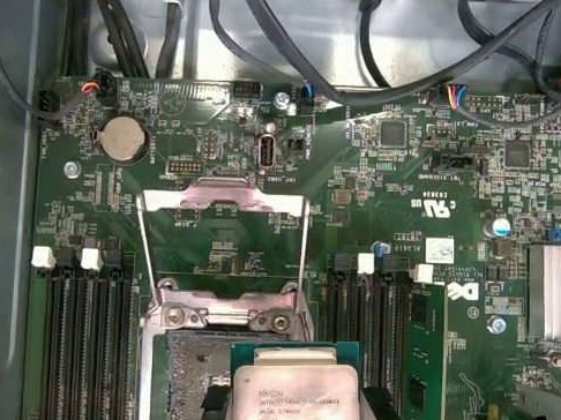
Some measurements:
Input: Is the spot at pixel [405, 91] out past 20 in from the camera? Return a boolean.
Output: False
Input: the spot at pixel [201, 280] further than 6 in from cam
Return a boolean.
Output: True
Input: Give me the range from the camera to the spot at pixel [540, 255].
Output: Close to 7.9 in.
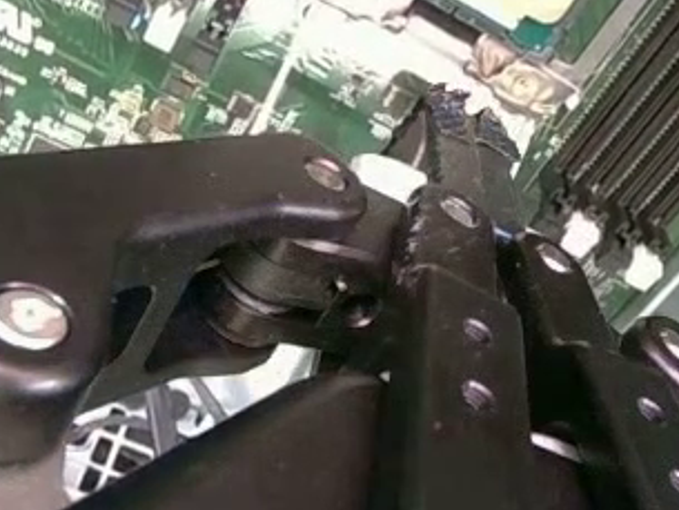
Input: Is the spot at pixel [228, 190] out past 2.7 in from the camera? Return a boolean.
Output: True
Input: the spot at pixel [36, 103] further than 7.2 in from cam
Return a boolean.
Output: True
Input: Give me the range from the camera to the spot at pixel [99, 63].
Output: Close to 8.9 in.
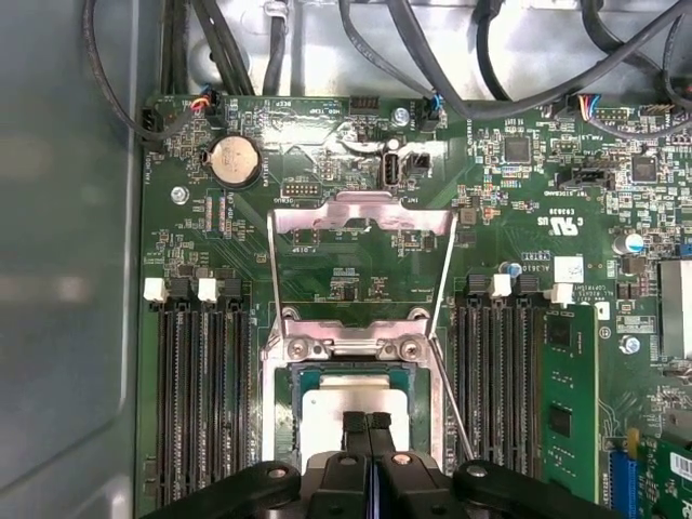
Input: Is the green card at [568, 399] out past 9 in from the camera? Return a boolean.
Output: False
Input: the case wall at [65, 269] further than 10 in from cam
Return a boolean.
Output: False
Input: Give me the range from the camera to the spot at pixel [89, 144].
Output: Close to 5.8 in.
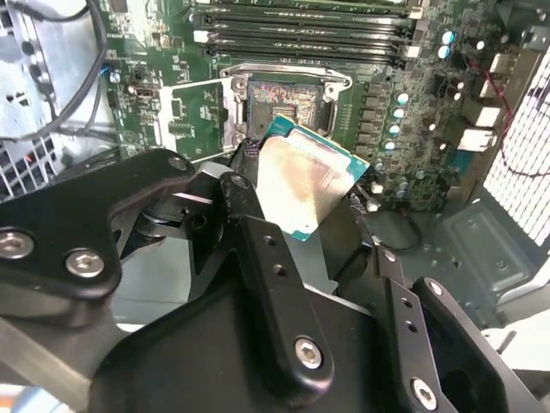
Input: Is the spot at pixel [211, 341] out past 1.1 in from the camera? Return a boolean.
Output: True
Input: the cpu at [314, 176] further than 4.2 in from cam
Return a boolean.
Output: True
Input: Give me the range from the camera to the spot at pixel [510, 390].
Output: Close to 3.2 in.
